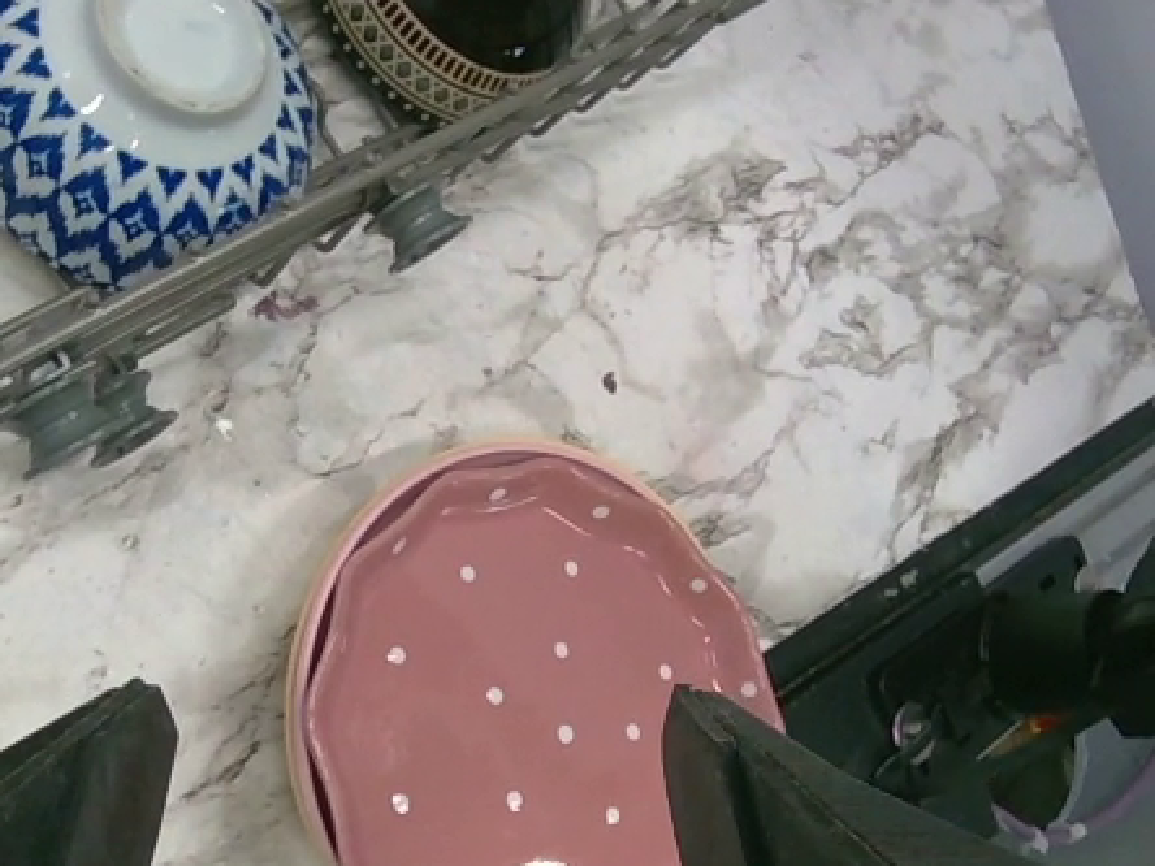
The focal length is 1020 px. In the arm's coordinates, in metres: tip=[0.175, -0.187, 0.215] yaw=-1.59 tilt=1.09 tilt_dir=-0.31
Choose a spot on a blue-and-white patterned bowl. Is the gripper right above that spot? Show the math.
Blue-and-white patterned bowl: at (126, 92)
Going straight down, the gripper lands at: (127, 724)
Error right in the picture ~ -0.022 m
Error up in the picture ~ 0.172 m
Picture right, in the arm's axes = (cos(yaw), sin(yaw)) = (cos(-1.59), sin(-1.59)) = (-0.019, -1.000)
Picture up, in the arm's axes = (-sin(yaw), cos(yaw)) = (1.000, -0.019)
Move = error right * picture right + error up * picture up = -0.022 * (-0.019, -1.000) + 0.172 * (1.000, -0.019) = (0.172, 0.019) m
New position = tip + move = (0.175, -0.187) + (0.172, 0.019) = (0.347, -0.168) m
Length of the move = sqrt(0.172**2 + 0.019**2) = 0.173 m
Lined up (within 0.02 m)? 0.173 >= 0.02, so no
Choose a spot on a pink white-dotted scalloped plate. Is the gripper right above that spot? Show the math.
Pink white-dotted scalloped plate: at (518, 625)
Going straight down, the gripper lands at: (127, 724)
Error right in the picture ~ 0.130 m
Error up in the picture ~ 0.036 m
Picture right, in the arm's axes = (cos(yaw), sin(yaw)) = (cos(-1.59), sin(-1.59)) = (-0.019, -1.000)
Picture up, in the arm's axes = (-sin(yaw), cos(yaw)) = (1.000, -0.019)
Move = error right * picture right + error up * picture up = 0.130 * (-0.019, -1.000) + 0.036 * (1.000, -0.019) = (0.034, -0.131) m
New position = tip + move = (0.175, -0.187) + (0.034, -0.131) = (0.209, -0.318) m
Length of the move = sqrt(0.034**2 + (-0.131)**2) = 0.135 m
Lined up (within 0.02 m)? 0.135 >= 0.02, so no
